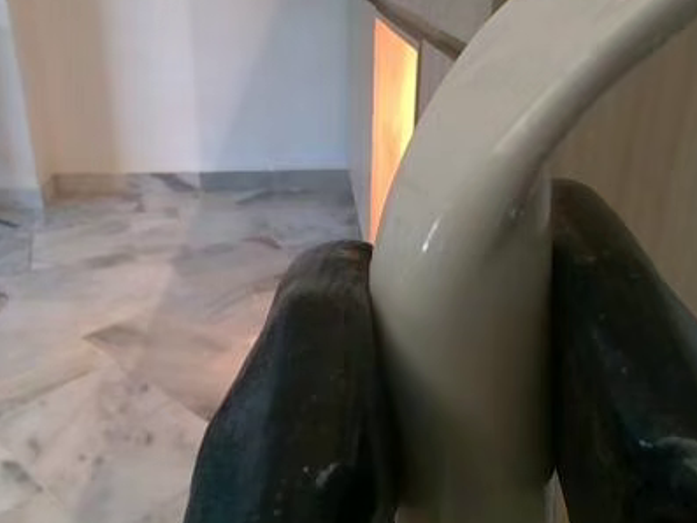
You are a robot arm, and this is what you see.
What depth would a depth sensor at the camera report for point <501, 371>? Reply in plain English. It's roughly 2.8 inches from the lens.
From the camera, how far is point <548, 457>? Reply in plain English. Roughly 3.0 inches from the viewpoint.
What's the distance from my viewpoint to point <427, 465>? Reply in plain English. Looks like 3.0 inches.
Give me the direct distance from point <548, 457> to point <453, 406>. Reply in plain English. ~0.5 inches
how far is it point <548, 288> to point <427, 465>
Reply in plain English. That's roughly 0.9 inches.
